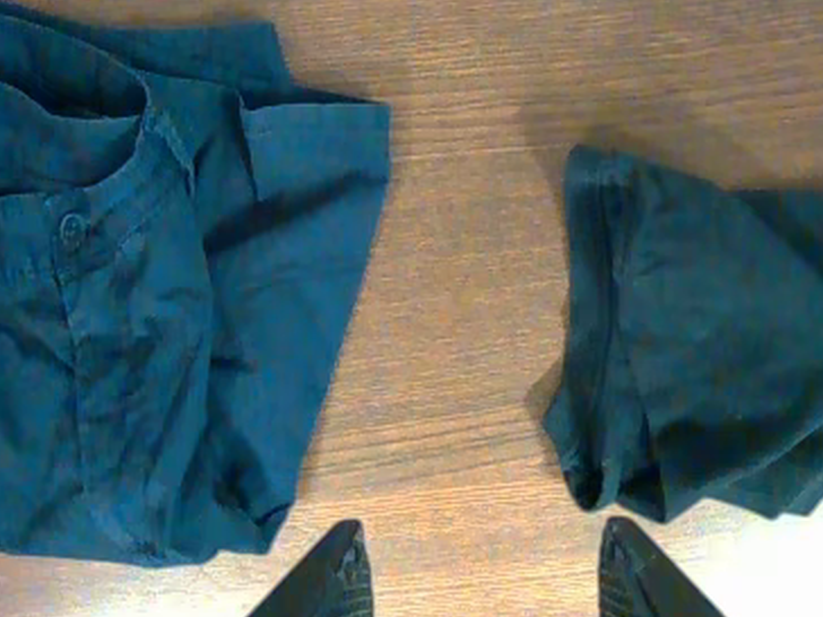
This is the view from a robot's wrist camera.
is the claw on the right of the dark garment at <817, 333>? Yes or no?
no
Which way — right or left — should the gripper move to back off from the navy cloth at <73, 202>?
right
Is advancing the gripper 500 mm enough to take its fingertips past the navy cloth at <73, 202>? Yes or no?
yes
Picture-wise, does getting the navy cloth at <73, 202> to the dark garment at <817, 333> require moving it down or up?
down
